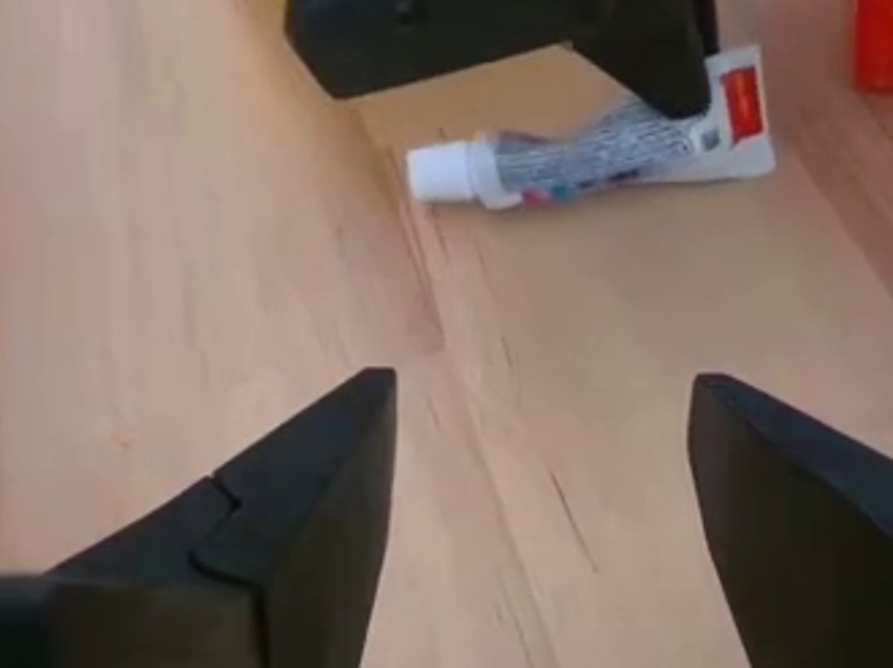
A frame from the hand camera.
- Sighting down the gripper, is the small white tube @ 587,156 within 40mm of that line? Write 1 for yes and 0 for no.
- 1
- How far should I advance the hand so its fingertips are level with the small white tube @ 587,156?
- About 132mm.
